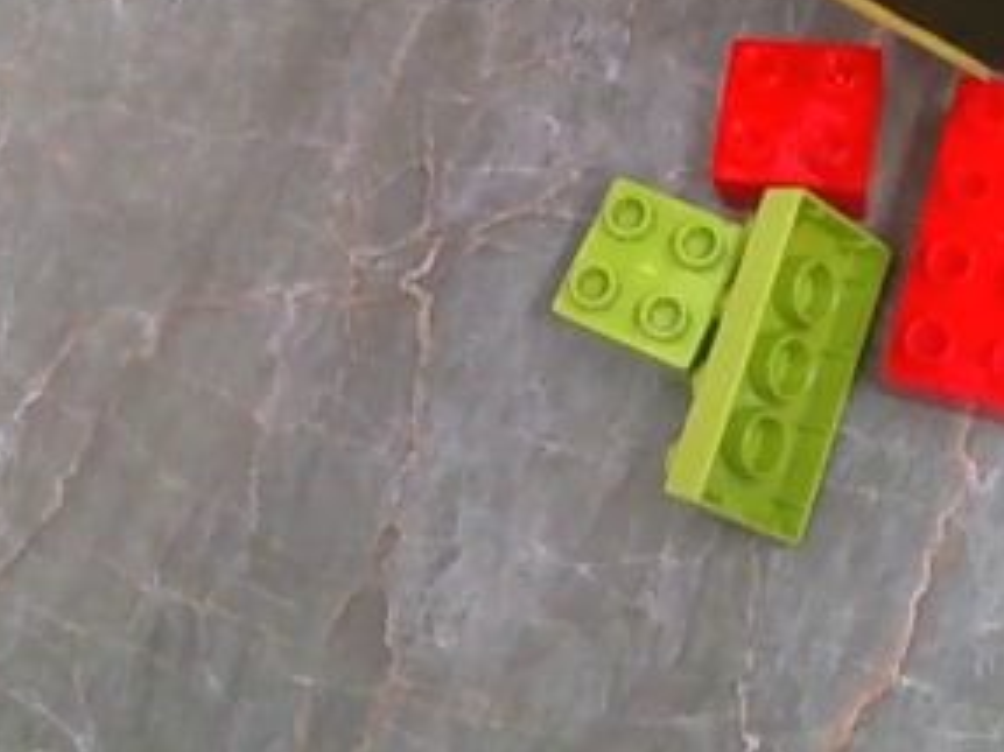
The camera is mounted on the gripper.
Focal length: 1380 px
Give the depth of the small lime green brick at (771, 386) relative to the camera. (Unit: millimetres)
That's 265 millimetres.
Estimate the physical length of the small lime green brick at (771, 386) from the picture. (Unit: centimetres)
Roughly 6.4 centimetres.
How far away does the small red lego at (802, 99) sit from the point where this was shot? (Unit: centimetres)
It's 28.2 centimetres away.
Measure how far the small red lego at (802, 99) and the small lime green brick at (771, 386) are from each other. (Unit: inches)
I get 2.4 inches.
